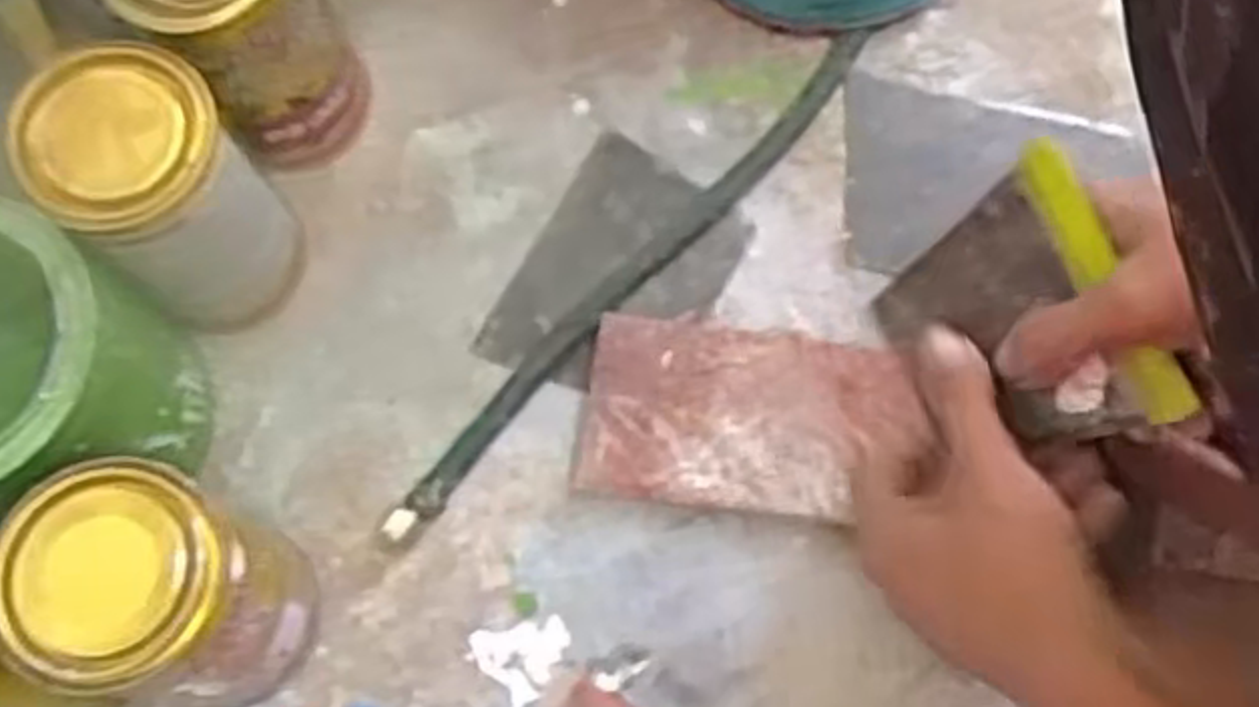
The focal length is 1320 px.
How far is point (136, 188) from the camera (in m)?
0.49
